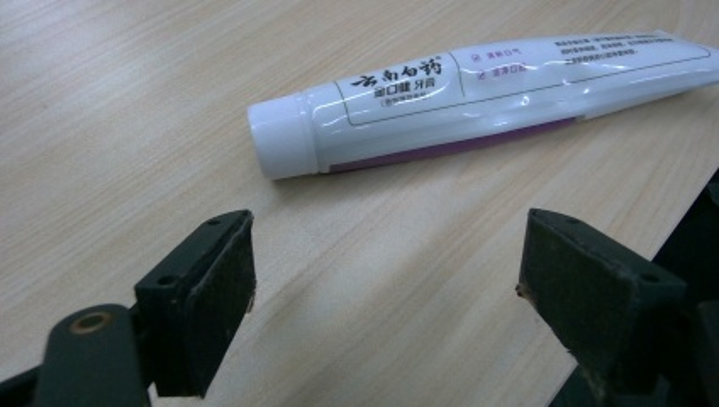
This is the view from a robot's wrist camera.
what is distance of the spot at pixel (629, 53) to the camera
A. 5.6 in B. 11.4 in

A

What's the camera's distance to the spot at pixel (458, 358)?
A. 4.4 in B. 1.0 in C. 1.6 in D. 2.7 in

A

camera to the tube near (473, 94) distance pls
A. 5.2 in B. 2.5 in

A

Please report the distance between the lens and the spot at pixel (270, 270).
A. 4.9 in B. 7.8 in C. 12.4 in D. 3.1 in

A

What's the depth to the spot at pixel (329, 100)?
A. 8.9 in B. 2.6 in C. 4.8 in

C

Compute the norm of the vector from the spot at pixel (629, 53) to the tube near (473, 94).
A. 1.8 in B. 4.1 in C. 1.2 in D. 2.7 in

D

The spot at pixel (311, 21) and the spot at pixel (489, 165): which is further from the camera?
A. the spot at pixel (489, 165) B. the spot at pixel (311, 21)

B

